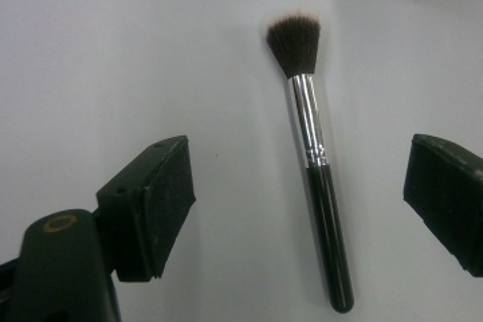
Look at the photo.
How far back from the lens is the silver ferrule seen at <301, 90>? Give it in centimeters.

Approx. 14.7 centimeters

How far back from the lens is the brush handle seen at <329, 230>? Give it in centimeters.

Approx. 13.9 centimeters

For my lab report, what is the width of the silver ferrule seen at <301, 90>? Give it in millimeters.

Approx. 11 millimeters

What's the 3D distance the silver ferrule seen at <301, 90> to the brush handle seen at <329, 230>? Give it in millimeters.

Approx. 70 millimeters

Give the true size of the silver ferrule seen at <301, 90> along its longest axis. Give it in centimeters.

Approx. 4.5 centimeters

